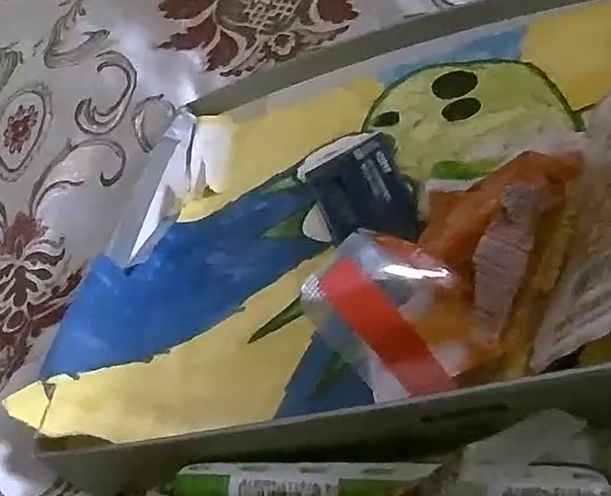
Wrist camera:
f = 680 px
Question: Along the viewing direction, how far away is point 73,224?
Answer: Somewhere near 41.3 cm.

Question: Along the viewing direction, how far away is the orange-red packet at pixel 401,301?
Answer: Somewhere near 20.0 cm.

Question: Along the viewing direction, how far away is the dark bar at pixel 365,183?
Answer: Somewhere near 31.3 cm.

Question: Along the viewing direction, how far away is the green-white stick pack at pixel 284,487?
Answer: Somewhere near 18.9 cm.

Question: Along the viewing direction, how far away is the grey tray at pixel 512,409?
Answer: Somewhere near 16.9 cm.

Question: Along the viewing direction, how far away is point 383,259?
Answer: Somewhere near 20.1 cm.

